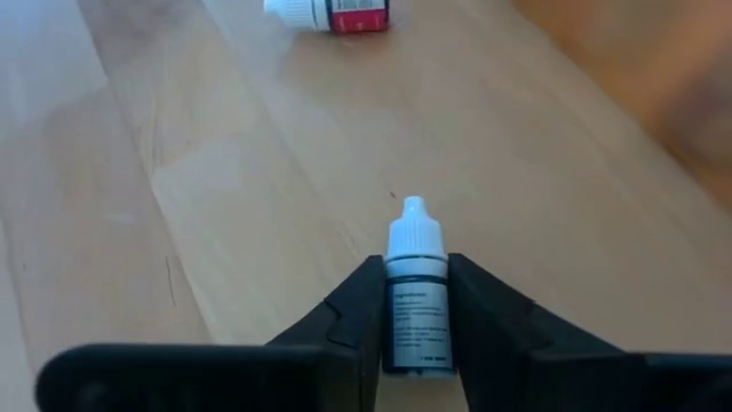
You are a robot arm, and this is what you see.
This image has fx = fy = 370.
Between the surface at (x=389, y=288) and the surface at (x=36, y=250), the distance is eleven centimetres.
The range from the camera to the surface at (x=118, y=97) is thirteen centimetres.
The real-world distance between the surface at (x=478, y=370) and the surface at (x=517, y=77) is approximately ten centimetres.
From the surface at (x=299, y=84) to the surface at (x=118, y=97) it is six centimetres.
